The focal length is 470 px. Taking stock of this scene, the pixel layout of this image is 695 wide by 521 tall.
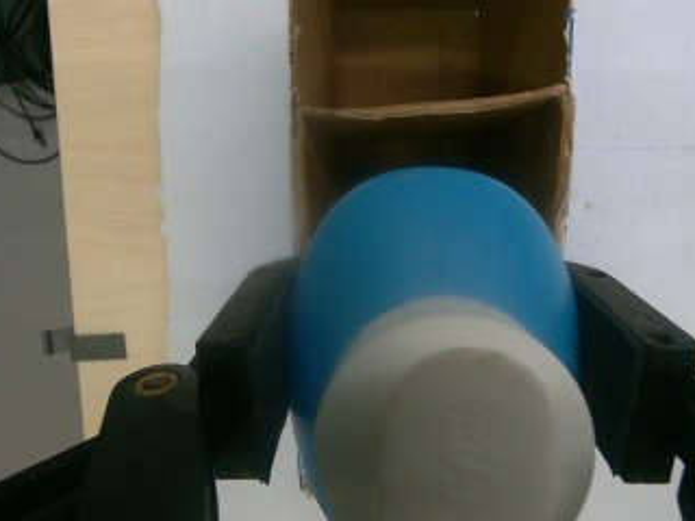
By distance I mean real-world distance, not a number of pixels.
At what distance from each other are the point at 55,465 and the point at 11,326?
134.0 cm

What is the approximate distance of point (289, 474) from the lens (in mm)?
373

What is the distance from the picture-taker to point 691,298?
33.2cm

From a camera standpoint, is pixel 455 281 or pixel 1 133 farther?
pixel 1 133

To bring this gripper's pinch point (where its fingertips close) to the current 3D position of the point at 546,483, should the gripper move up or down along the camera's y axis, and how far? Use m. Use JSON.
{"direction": "down", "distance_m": 0.021}

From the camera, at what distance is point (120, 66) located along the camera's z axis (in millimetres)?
366

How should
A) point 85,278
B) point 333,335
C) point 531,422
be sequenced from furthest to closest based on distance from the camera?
point 85,278, point 333,335, point 531,422

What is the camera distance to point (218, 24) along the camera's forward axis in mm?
355

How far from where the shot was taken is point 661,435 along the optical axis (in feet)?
0.240

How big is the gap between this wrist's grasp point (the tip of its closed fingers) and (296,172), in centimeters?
7.6

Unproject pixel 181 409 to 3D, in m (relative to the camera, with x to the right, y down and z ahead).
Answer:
(-0.023, 0.020, 0.066)

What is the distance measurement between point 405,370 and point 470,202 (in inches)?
1.61

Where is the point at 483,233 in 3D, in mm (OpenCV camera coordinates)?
(25, -5, 84)

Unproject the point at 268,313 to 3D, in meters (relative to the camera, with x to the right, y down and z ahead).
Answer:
(-0.014, 0.009, 0.084)

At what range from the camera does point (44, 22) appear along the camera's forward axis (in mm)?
1087

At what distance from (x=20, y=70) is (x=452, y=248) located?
52.95 inches

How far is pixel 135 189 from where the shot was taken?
0.374m

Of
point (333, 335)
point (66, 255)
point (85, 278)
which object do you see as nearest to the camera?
point (333, 335)

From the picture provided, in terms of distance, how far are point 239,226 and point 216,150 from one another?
6.0cm

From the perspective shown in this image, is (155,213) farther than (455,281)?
Yes

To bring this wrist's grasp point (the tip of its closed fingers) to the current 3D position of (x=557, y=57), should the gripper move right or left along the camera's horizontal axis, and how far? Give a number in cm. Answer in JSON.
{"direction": "right", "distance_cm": 5.8}

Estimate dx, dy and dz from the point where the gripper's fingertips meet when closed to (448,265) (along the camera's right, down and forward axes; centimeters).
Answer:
(0.0, -0.7, -3.4)

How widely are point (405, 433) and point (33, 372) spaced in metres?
1.368

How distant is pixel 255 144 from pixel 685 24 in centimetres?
31.9

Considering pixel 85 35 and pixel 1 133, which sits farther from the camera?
pixel 1 133

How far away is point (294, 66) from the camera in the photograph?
0.162m

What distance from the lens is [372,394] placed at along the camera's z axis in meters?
0.062
